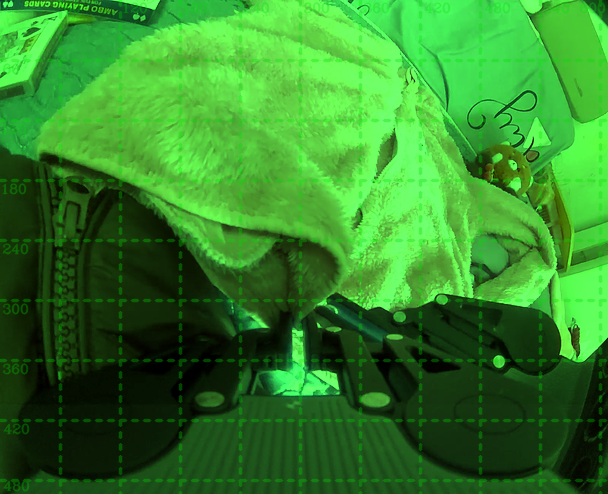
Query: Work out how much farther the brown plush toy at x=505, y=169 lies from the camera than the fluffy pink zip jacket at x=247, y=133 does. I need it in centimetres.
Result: ~41.7 cm
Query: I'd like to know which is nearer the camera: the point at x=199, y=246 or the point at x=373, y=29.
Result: the point at x=199, y=246
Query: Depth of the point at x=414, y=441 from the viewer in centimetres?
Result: ~4.4 cm
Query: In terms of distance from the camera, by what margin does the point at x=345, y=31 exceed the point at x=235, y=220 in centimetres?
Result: ~17.4 cm
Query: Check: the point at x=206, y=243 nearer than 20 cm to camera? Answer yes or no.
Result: yes
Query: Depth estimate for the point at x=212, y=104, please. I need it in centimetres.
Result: ~10.4 cm
